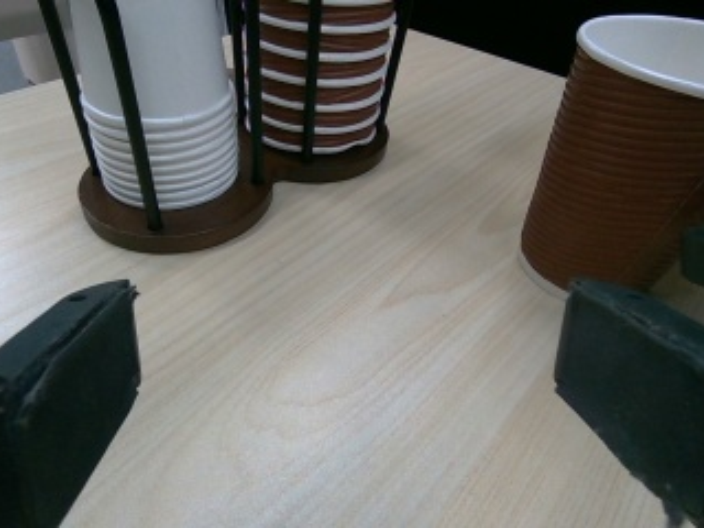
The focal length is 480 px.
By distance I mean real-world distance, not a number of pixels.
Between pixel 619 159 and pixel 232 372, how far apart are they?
0.17 meters

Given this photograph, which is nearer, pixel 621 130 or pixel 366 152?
pixel 621 130

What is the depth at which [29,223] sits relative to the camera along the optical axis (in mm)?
239

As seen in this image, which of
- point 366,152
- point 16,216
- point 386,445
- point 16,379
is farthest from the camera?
point 366,152

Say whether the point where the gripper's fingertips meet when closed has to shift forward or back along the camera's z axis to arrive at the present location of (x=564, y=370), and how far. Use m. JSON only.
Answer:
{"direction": "back", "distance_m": 0.019}

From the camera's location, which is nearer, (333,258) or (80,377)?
(80,377)

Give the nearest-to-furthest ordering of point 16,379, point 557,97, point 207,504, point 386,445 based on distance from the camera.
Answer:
point 16,379, point 207,504, point 386,445, point 557,97

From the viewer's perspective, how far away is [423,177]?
1.027 feet

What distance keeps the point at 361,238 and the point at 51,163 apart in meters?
0.20

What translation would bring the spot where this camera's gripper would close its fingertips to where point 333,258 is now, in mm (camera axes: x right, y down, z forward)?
(-10, -10, 132)

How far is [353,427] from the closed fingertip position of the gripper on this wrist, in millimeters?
84

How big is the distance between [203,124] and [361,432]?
15.5cm

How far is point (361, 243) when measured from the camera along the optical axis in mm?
257

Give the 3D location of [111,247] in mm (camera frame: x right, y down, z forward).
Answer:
(-123, -8, 233)

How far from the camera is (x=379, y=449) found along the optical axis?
0.17 metres

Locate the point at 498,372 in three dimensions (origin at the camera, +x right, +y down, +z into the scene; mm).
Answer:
(60, 46, 205)

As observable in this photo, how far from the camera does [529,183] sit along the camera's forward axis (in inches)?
12.57

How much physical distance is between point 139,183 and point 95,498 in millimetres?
130

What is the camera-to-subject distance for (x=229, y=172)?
25.5 cm

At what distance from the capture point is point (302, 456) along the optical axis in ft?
0.55

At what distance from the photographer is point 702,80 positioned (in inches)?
8.84

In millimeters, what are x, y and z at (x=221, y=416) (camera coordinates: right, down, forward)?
(-49, 57, 174)

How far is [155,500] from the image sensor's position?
0.15 m

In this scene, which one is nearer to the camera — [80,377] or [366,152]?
[80,377]

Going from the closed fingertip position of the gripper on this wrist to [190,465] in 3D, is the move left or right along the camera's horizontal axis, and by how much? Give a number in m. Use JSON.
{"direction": "left", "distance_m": 0.055}

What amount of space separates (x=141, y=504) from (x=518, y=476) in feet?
0.42
